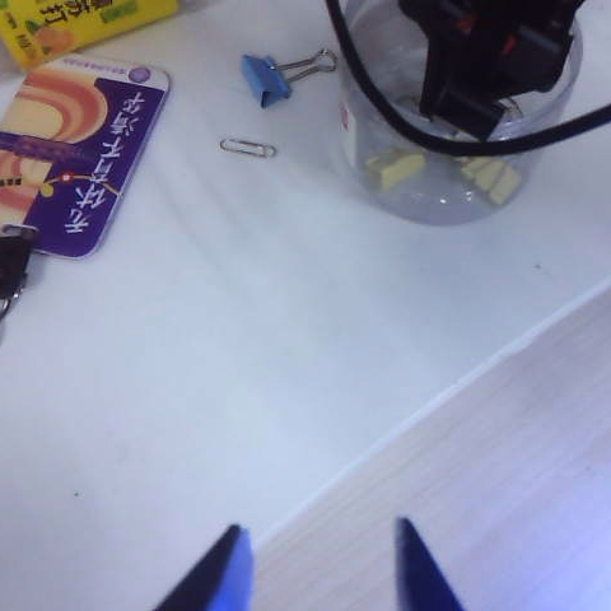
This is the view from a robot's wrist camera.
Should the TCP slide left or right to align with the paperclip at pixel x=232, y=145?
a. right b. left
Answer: b. left
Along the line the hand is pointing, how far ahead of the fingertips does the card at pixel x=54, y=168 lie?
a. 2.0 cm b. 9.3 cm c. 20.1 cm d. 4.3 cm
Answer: c. 20.1 cm
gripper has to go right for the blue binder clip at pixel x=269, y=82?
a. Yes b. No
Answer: b. No
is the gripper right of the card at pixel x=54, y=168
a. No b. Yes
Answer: b. Yes
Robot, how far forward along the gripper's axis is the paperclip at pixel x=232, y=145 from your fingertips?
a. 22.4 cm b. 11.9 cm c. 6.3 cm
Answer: a. 22.4 cm
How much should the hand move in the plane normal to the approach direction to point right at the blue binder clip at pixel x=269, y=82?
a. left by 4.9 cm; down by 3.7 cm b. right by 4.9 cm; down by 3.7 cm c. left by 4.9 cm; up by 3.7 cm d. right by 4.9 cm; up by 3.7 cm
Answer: c. left by 4.9 cm; up by 3.7 cm
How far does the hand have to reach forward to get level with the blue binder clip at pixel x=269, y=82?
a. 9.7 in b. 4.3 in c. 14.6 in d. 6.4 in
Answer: a. 9.7 in
